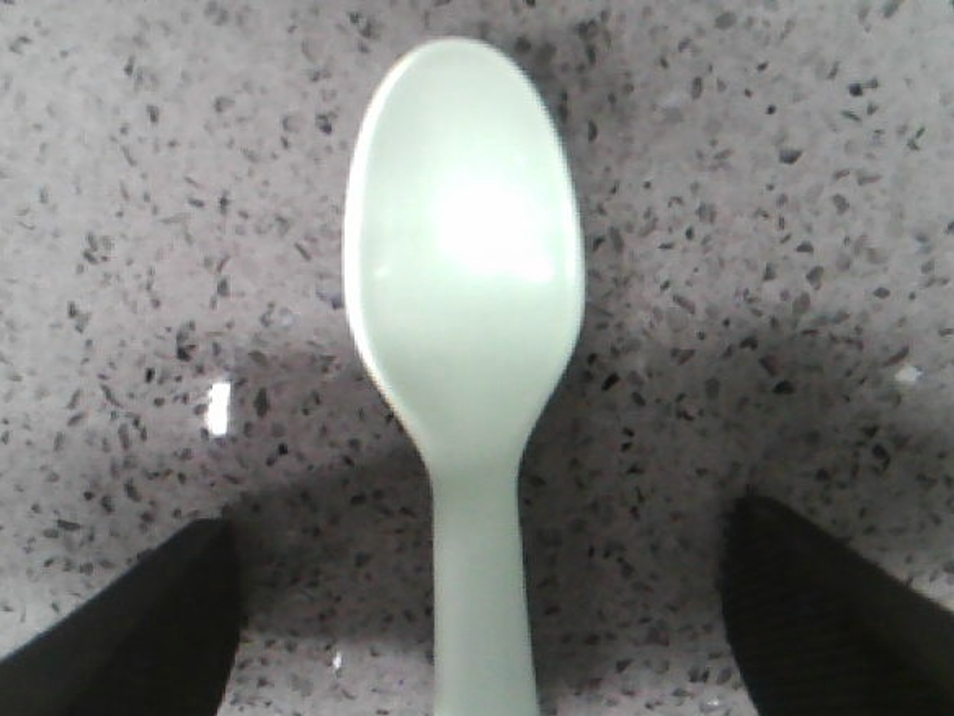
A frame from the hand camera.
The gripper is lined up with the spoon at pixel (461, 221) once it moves 0.00 m to the left and 0.05 m up.
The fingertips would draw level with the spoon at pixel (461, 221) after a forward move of 0.02 m.
